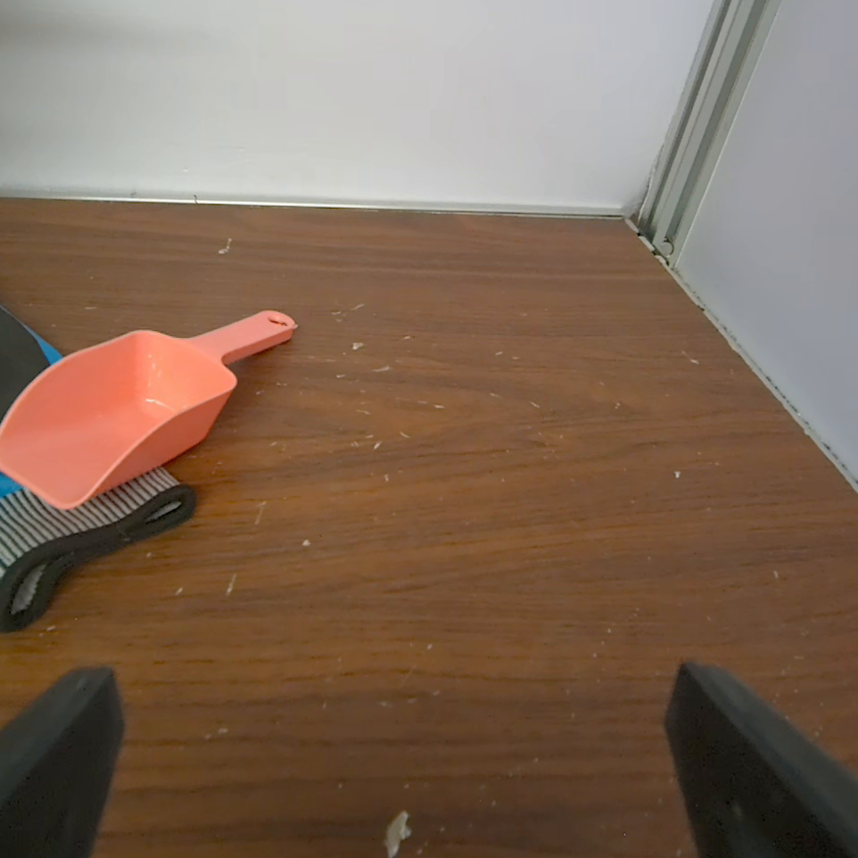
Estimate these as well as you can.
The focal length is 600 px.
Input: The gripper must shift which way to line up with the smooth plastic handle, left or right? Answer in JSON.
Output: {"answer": "left"}
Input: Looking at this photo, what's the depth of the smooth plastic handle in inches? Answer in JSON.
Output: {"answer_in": 12.5}
